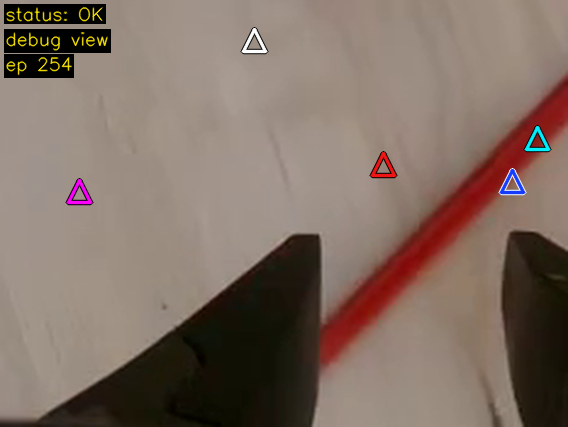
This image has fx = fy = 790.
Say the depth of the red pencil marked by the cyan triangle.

16.7 centimeters

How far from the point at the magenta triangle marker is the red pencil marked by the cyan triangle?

10.7 centimeters

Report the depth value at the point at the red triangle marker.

17.5 centimeters

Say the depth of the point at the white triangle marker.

18.2 centimeters

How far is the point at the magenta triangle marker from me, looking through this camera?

19.2 centimeters

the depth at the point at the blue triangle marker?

16.9 centimeters

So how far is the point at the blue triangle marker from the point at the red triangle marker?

2.8 centimeters

